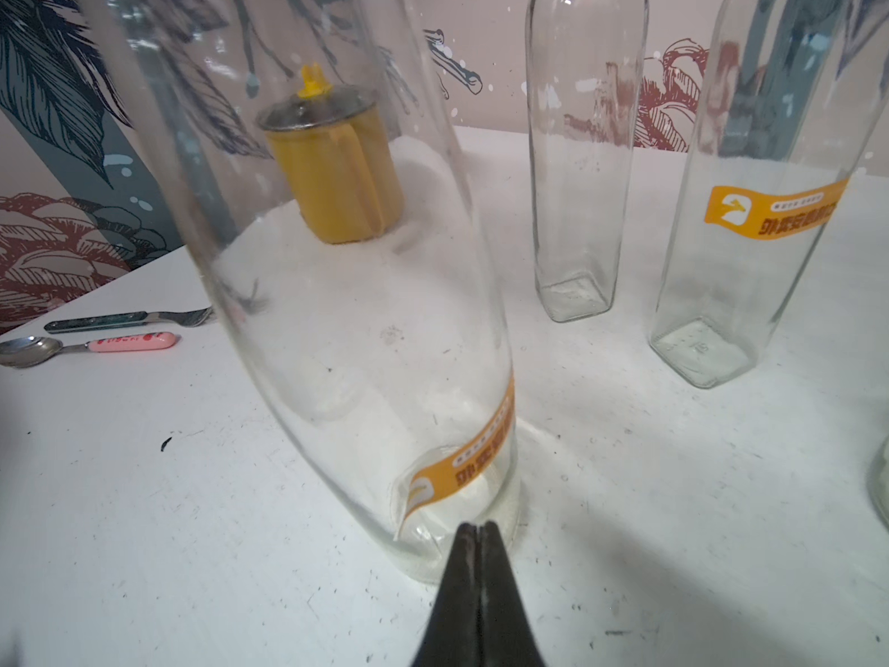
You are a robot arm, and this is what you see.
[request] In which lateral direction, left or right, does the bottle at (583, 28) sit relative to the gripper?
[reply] Right.
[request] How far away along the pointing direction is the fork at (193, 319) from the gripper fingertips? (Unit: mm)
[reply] 270mm.
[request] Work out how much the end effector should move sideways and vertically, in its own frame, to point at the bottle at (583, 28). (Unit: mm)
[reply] 51mm right, 127mm up.
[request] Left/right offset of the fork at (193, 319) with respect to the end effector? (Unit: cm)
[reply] 28.2cm left.
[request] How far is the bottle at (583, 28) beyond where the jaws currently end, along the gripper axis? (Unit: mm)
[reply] 168mm.
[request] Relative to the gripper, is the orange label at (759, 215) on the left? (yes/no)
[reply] No.
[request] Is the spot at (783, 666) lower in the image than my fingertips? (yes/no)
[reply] Yes.
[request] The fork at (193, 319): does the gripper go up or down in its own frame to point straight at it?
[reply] Down.
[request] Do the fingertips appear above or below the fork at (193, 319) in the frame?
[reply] Below.
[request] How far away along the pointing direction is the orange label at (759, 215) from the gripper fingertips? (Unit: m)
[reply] 0.108m.
